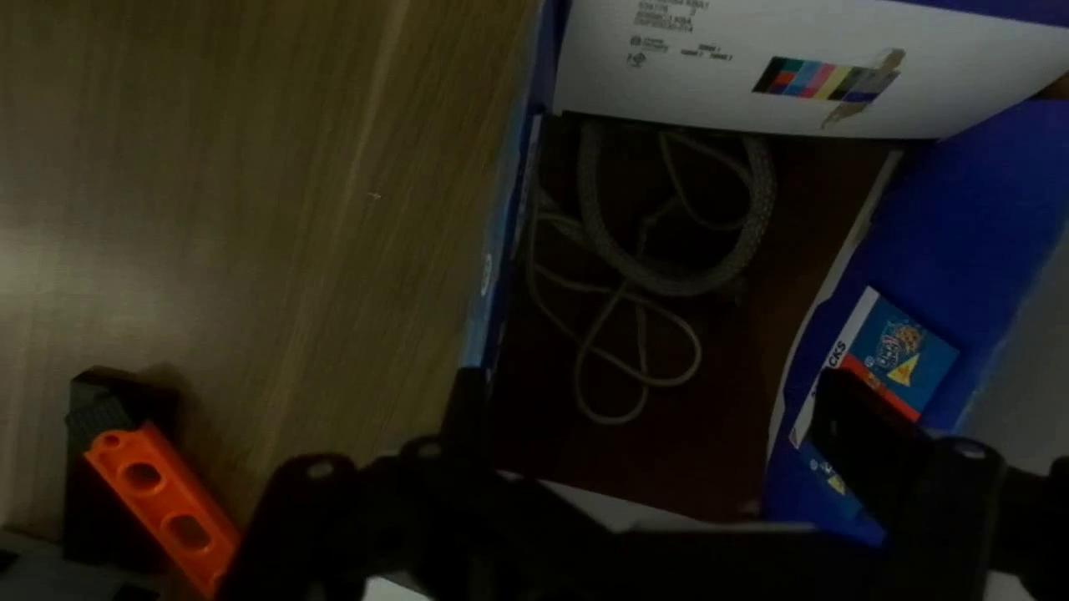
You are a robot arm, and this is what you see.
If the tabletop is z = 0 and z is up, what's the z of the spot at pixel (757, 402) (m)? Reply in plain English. Its height is 0.023 m.
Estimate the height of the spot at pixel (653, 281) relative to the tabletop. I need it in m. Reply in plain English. It's 0.017 m up.
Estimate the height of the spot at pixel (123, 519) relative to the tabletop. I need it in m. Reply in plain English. Its height is 0.018 m.
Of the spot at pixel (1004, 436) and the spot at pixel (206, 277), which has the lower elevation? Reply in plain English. It's the spot at pixel (206, 277).
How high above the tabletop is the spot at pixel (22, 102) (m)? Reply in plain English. It's 0.000 m up.
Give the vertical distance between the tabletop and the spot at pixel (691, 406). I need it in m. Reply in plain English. It's 0.019 m up.
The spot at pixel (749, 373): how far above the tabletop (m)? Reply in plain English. It's 0.020 m up.
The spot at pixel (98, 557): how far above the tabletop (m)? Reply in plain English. It's 0.017 m up.
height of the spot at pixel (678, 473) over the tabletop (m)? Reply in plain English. It's 0.027 m up.
